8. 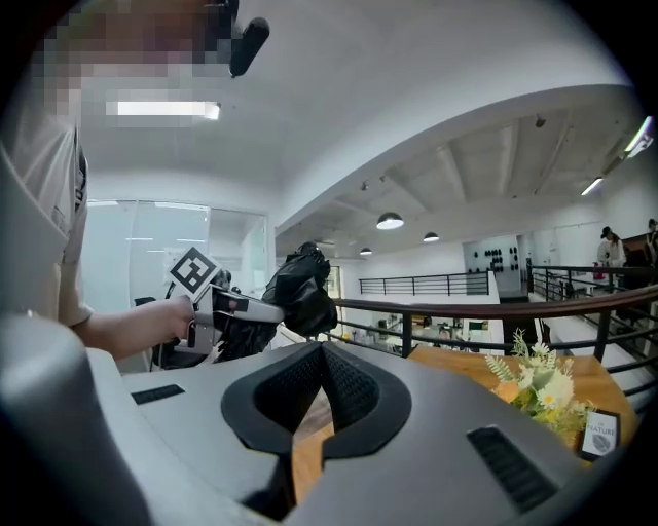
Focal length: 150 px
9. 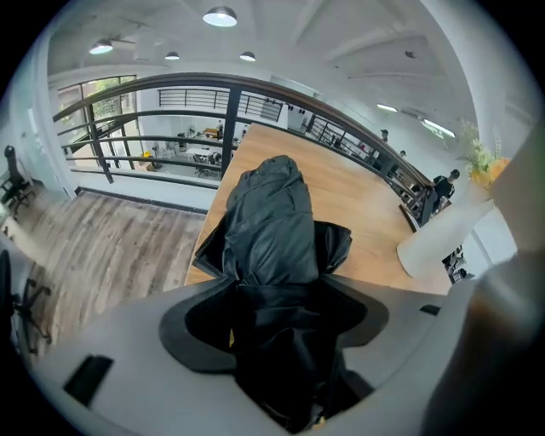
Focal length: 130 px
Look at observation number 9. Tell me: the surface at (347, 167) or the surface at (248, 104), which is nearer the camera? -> The surface at (347, 167)
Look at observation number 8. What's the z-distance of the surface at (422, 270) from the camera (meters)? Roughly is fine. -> 6.2 meters
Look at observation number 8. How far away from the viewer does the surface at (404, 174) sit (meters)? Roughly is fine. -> 3.5 meters
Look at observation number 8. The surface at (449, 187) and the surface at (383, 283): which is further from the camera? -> The surface at (383, 283)
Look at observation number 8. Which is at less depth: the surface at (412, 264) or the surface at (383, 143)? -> The surface at (383, 143)
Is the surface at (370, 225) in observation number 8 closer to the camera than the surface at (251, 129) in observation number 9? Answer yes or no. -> No
